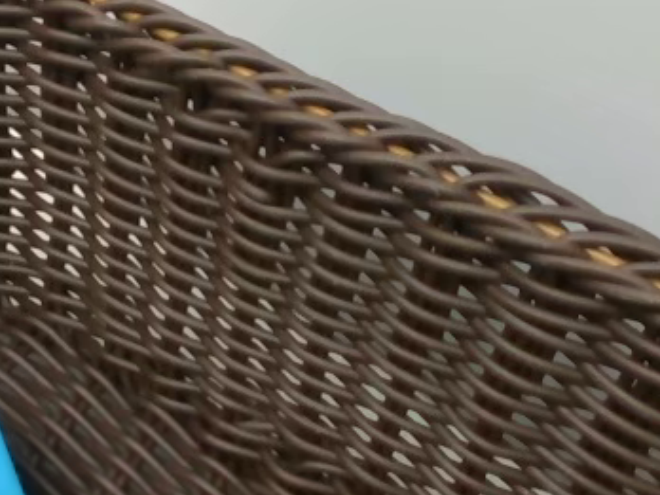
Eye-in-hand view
[request] What's the depth of the point at [351, 152] in this frame? (in m)
[reply] 0.214
[request] Looking at this photo, what's the depth of the point at [509, 110]? (in m)
[reply] 0.327
[request] What's the distance to the point at [313, 27] from the camera position? (in m)
[reply] 0.348
[request] Work out how far the point at [492, 23] is from the camera's viewpoint. (in m)
[reply] 0.314
[request] Kindly provide the distance between the point at [509, 110] and the point at [351, 152]. (in m)
[reply] 0.124
[request] Give me the direct distance from the point at [492, 23] to the point at [313, 27]. (in m)
[reply] 0.060
[request] The point at [97, 148] is how far from the camera? (in m)
[reply] 0.245
[request] Estimate the distance between the camera and the point at [306, 86]. (in m)
[reply] 0.221
